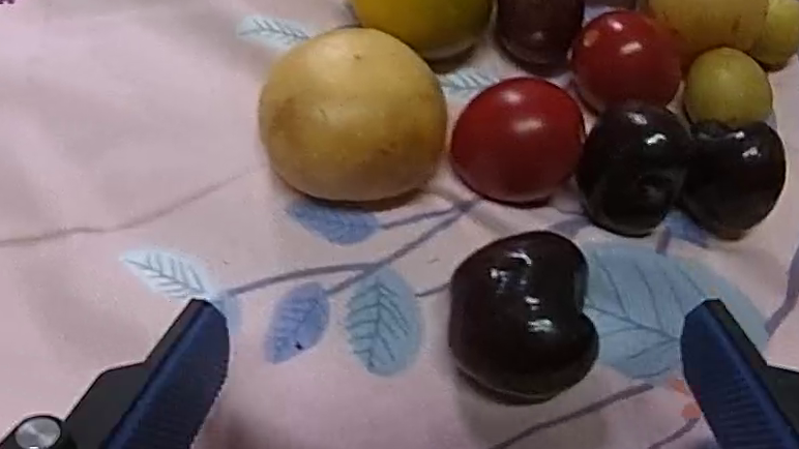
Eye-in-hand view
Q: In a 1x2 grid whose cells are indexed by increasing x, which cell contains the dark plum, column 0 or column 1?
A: column 1
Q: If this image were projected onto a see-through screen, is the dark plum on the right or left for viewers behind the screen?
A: left
